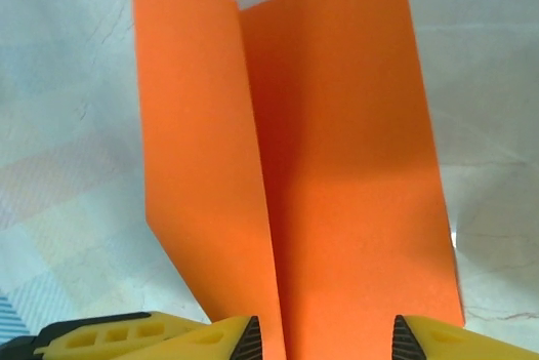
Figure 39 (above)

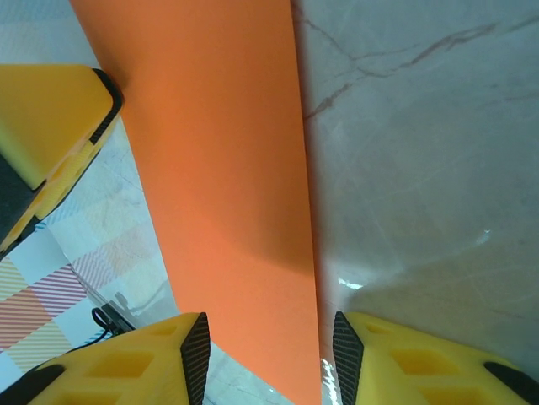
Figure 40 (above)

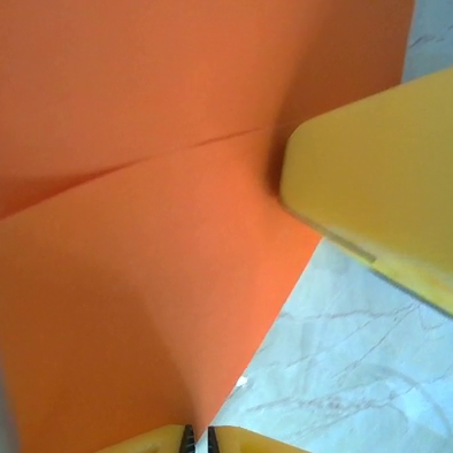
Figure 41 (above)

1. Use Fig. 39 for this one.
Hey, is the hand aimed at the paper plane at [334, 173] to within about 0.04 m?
Yes.
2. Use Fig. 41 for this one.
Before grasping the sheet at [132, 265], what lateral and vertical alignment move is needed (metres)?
Left by 0.011 m, then up by 0.043 m.
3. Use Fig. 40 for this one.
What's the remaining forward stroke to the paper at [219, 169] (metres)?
0.029 m.
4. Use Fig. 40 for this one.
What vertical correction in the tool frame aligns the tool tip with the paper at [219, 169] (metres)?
Up by 0.037 m.
